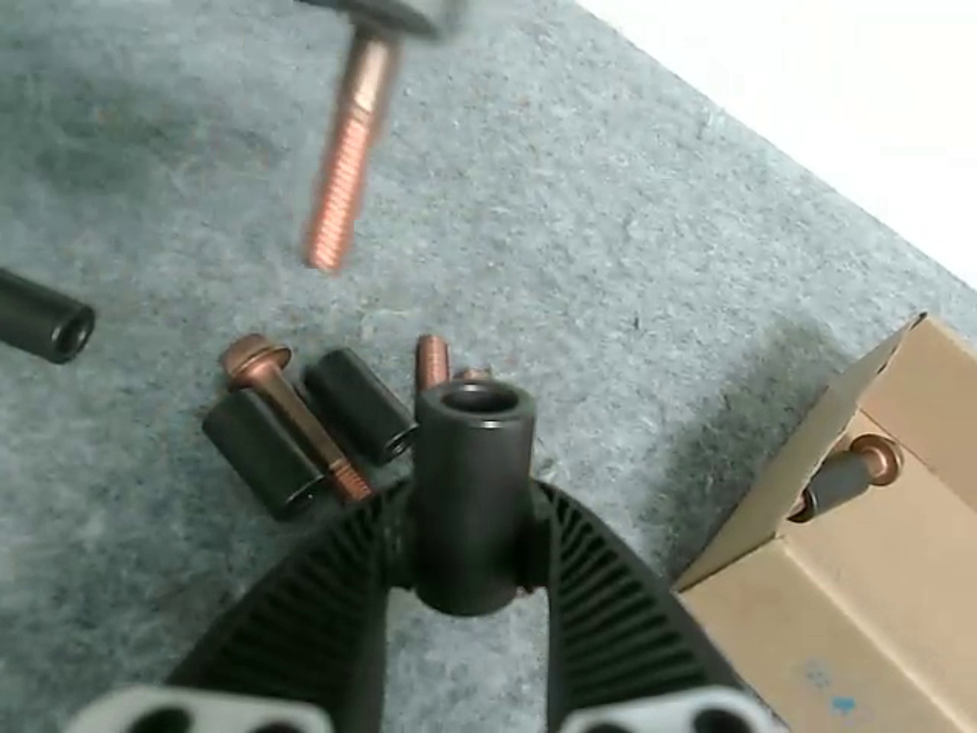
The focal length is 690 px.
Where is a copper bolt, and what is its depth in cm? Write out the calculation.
Position in the image: (371, 61)
Endpoints: (320, 267), (378, 36)
Apparent size = √((378 - 320)² + (267 - 36)²) = 238 px
True size ≈ 4.1 cm
Distance from the camera = focal length · true size / apparent size = 690 · 4.1 / 238 = 11.9 cm
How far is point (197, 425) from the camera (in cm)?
18.7
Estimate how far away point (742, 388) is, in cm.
27.6
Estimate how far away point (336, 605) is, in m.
0.090
